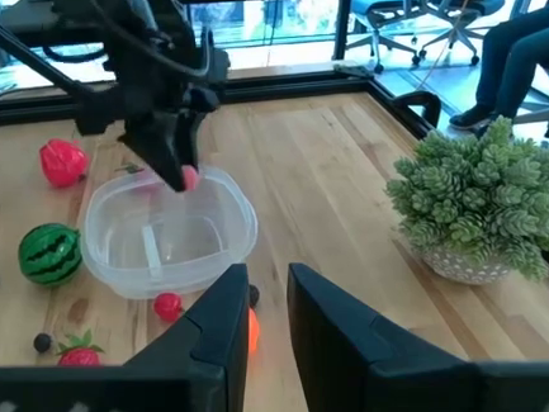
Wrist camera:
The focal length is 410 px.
fingertips to the strawberry at (80, 354) along approach axis (cm) = 16.2
Up or down in image to aim the jaws at the strawberry at (80, 354) = down
the strawberry at (80, 354) lateral displacement from the jaws (cm; positive means left) = +12.9
required lateral move for the striped green ball at (50, 255) = left
the striped green ball at (50, 255) distance to camera (cm) = 38.9
